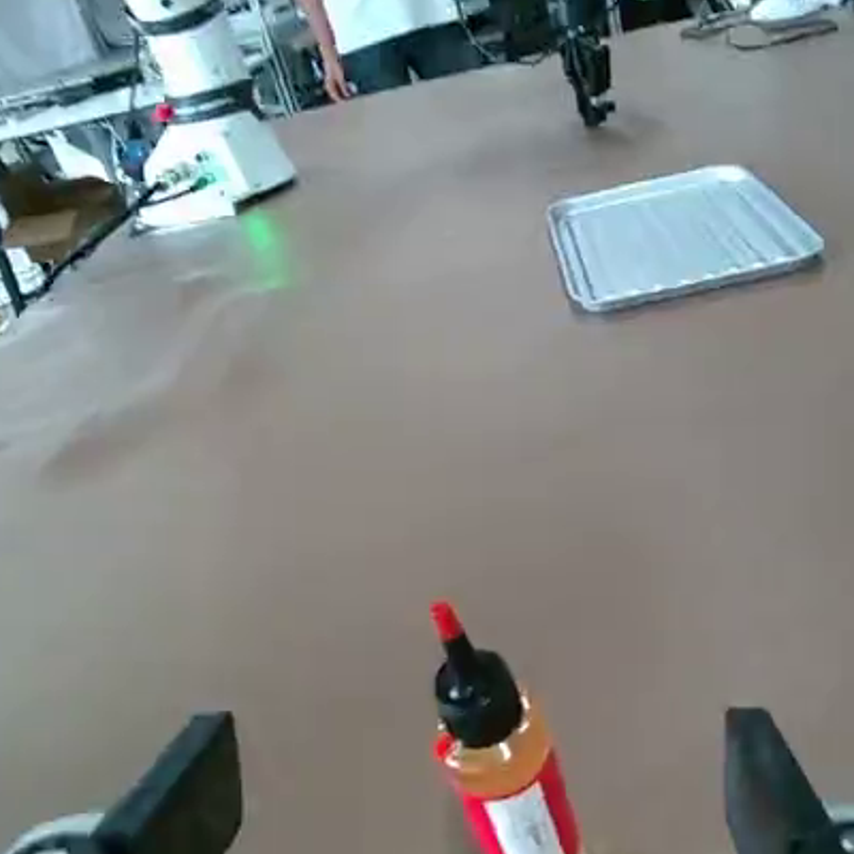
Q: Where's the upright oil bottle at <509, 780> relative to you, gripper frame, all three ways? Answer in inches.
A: 0.0 to the right, 2.0 down, 2.6 forward
